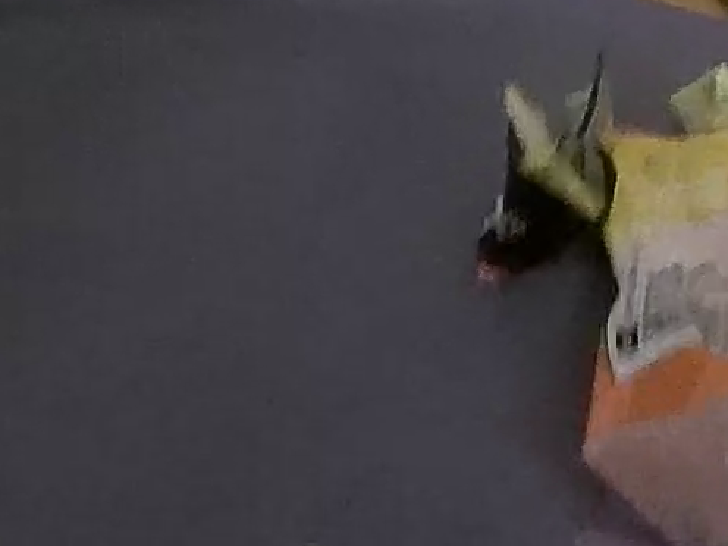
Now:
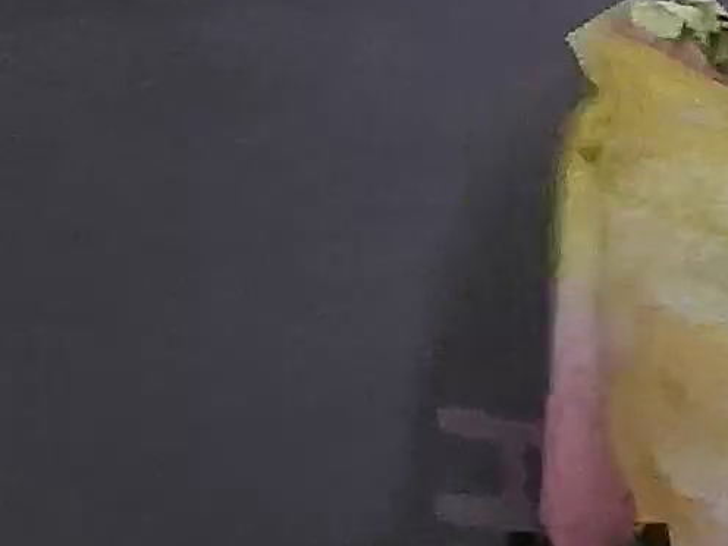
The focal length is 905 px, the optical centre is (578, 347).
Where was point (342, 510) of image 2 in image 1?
[530, 362]
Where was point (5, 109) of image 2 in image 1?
[277, 116]
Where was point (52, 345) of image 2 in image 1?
[333, 256]
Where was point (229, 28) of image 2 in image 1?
[428, 79]
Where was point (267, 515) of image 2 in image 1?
[483, 360]
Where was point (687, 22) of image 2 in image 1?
out of view
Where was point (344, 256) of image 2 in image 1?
hidden
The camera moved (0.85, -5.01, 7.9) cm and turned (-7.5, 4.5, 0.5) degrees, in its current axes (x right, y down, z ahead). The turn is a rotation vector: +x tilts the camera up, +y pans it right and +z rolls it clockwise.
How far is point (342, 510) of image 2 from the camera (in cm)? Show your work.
Same point in image 1: (530, 362)
Lens distortion: too large to triangulate
Depth ≈ 13.7 cm
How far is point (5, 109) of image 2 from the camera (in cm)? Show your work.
Same point in image 1: (277, 116)
Lens distortion: too large to triangulate
Depth ≈ 15.2 cm
